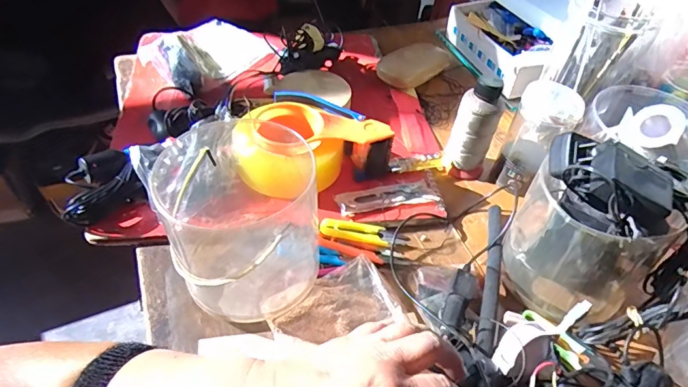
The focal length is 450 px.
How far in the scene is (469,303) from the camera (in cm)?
43.0

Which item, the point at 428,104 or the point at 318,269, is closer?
the point at 318,269

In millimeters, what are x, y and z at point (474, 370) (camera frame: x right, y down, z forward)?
(100, 135, 343)

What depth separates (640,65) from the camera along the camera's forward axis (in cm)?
59.6

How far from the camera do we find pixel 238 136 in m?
0.487

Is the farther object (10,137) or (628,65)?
(10,137)

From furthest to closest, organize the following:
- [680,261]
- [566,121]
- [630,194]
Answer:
[566,121] > [680,261] > [630,194]

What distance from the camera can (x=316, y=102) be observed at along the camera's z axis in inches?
21.77

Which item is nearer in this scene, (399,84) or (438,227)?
(438,227)

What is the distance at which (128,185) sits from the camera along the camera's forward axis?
1.528ft

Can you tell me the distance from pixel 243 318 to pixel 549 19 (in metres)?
0.633

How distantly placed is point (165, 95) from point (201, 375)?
0.419m

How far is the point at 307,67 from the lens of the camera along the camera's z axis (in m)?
0.639

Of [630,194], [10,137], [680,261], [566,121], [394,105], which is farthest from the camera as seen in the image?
[10,137]

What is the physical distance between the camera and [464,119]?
52.4 centimetres

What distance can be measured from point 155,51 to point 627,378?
0.676 metres

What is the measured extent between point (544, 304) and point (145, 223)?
40.5cm

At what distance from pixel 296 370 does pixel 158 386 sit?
0.080m

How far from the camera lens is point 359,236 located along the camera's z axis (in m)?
0.473

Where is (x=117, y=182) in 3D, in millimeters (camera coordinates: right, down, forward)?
(-231, -12, 459)

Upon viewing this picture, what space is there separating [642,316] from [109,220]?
508 mm

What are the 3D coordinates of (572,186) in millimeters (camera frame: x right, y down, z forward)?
(200, -6, 395)

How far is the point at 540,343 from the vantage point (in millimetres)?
358
